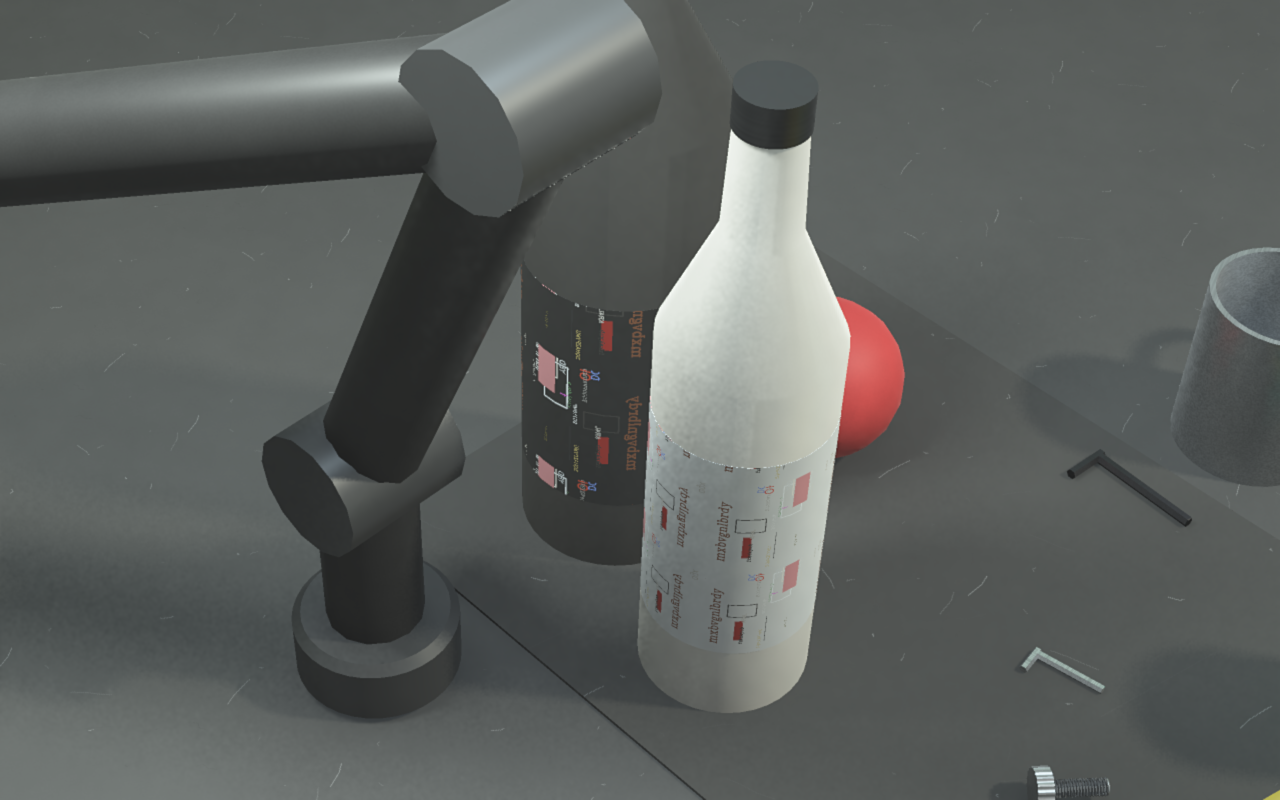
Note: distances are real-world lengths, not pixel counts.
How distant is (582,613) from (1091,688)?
229mm

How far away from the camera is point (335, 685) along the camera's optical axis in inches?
34.75

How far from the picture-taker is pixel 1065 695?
0.919 meters

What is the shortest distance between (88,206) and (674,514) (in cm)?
47.2

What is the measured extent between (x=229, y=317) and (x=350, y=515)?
313 millimetres

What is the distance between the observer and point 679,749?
0.890 m

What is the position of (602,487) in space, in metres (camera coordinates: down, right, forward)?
(0.039, -0.017, 0.931)

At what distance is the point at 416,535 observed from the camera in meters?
0.858

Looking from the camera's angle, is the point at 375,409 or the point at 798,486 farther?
the point at 798,486

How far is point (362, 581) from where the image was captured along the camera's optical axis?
856 millimetres

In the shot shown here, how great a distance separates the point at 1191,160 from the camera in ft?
3.992

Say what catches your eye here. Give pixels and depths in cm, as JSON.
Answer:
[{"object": "bottle", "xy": [743, 422], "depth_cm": 78.6}]

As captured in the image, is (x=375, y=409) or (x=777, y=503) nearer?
(x=375, y=409)

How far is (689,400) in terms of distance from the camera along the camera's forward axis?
79.0 cm

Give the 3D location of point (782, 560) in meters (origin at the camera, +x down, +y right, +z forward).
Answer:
(0.065, 0.058, 0.844)

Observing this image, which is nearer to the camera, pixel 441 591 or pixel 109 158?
pixel 109 158

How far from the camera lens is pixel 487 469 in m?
1.009

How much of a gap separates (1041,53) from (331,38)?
438mm
